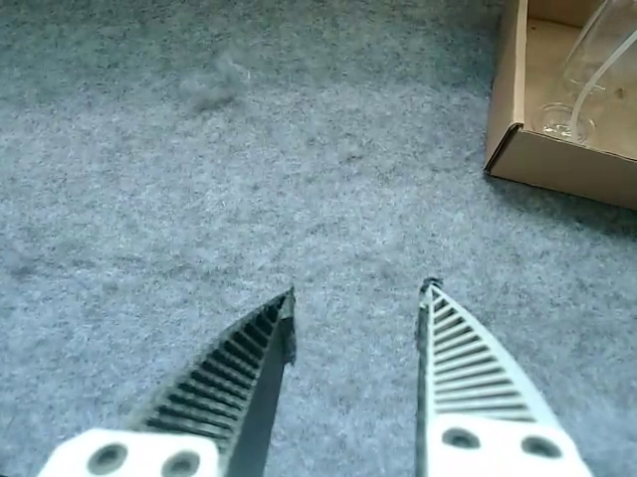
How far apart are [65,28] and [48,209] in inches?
5.77

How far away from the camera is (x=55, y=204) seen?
9.49 inches

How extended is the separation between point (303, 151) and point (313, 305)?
0.311 ft

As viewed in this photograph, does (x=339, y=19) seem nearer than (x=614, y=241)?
No

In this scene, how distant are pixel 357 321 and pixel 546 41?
0.25 meters

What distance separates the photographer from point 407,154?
264mm

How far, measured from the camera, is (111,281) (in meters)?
0.22

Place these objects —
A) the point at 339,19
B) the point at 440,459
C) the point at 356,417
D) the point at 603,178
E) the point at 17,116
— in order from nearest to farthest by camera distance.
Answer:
1. the point at 440,459
2. the point at 356,417
3. the point at 603,178
4. the point at 17,116
5. the point at 339,19

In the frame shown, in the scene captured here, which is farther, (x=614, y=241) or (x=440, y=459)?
(x=614, y=241)

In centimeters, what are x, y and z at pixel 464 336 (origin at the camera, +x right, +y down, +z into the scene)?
(3.3, 2.2, 10.1)

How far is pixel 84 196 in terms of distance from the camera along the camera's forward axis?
0.24 m

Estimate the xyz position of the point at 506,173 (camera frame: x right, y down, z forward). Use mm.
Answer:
(106, -37, 252)

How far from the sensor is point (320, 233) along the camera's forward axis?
238 mm

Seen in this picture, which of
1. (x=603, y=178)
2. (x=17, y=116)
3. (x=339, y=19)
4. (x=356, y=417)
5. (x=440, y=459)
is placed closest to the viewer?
(x=440, y=459)

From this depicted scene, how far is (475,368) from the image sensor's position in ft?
0.30

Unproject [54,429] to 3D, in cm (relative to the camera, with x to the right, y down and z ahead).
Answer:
(-11.1, 8.1, 19.0)

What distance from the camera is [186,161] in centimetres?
25.7

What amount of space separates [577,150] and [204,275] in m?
0.20

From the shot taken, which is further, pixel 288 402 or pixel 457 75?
pixel 457 75

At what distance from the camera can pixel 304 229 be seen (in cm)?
23.9

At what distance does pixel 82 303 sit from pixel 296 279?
103 millimetres

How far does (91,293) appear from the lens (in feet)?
0.72

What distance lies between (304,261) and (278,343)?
0.11m
